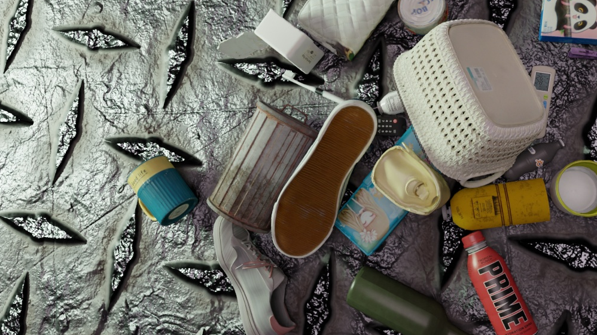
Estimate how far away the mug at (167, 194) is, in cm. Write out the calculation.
Opposite edges: (141, 163), (180, 218)
True span ≈ 12.6 cm
Apparent span = √((180 - 141)² + (218 - 163)²) = 67 px
Focal length ≈ 550 px
Depth = focal length × true span / apparent span = 550 × 12.6 / 67 = 103.4 cm
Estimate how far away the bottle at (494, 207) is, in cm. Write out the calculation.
Opposite edges: (450, 211), (548, 199)
True span ≈ 16.1 cm
Apparent span = √((548 - 450)² + (211 - 199)²) = 99 px
Depth = focal length × true span / apparent span = 550 × 16.1 / 99 = 89.4 cm
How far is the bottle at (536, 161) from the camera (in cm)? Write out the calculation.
Opposite edges: (502, 176), (563, 143)
True span ≈ 11.3 cm
Apparent span = √((563 - 502)² + (176 - 143)²) = 69 px
Depth = focal length × true span / apparent span = 550 × 11.3 / 69 = 90.1 cm
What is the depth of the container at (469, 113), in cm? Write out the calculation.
Opposite edges: (429, 31), (507, 170)
True span ≈ 24.7 cm
Apparent span = √((507 - 429)² + (170 - 31)²) = 159 px
Depth = focal length × true span / apparent span = 550 × 24.7 / 159 = 85.4 cm
